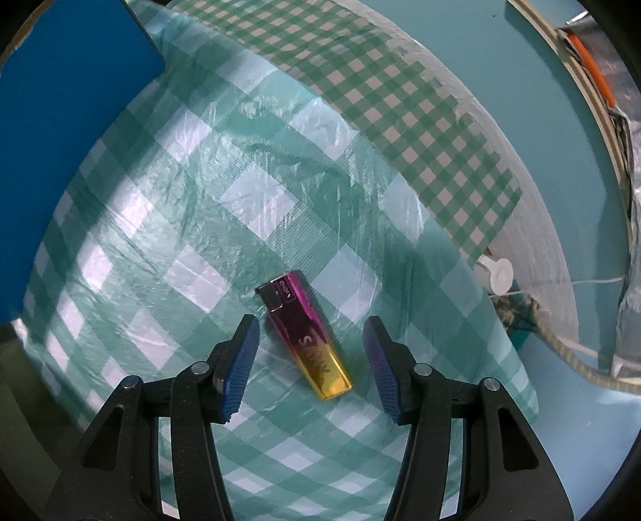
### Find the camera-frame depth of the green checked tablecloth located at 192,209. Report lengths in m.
0.129 metres.

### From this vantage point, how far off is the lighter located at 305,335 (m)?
0.127 metres.

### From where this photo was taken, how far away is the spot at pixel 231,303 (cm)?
13.4 centimetres.

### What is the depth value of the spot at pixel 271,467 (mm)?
143 millimetres.

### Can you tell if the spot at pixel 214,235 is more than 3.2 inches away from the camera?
Yes.

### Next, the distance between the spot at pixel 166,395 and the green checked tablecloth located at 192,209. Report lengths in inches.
4.0 inches.

